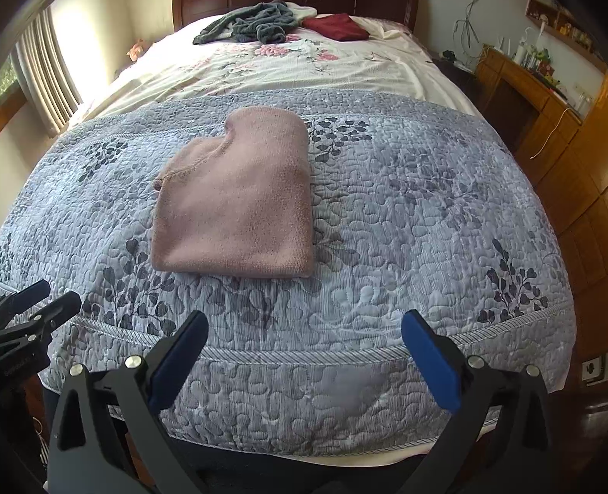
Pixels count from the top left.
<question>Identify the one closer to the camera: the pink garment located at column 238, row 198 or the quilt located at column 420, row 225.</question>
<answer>the pink garment</answer>
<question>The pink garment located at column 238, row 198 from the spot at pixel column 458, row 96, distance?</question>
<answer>92.1 cm</answer>
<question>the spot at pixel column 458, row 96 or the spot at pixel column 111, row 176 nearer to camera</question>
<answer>the spot at pixel column 111, row 176</answer>
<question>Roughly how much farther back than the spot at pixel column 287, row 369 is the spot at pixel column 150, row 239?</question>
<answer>7.7 cm</answer>
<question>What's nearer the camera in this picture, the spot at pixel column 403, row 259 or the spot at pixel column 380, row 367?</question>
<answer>the spot at pixel column 380, row 367</answer>
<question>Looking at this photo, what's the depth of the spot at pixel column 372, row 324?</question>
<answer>26.7 cm</answer>
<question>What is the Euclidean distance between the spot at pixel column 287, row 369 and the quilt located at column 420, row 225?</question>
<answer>27.7 cm</answer>
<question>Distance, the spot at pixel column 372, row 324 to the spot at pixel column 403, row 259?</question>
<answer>10.3 cm</answer>
